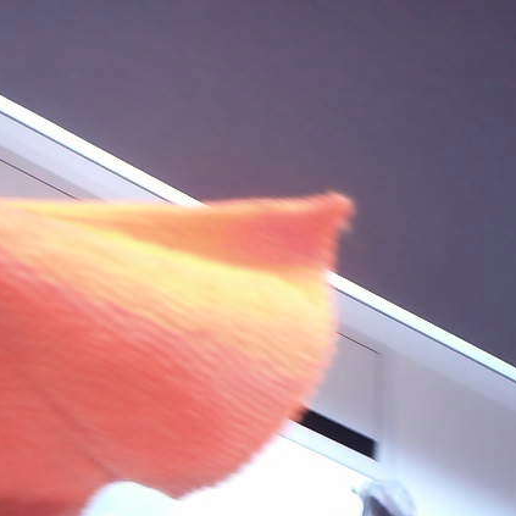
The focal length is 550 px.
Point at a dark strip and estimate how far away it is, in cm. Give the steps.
Position in the image: (358, 442)
Edge pixels: (302, 415), (375, 450)
Size in pixels = √((375 − 302)² + (450 − 415)²) = 81 px
Physical size ≈ 5.8 cm
Distance from the camera = focal length × physical size / size in pixels = 550 × 5.8 / 81 = 39.4 cm
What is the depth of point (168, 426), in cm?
10.3
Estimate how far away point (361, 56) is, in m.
0.31
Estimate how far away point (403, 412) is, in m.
0.42
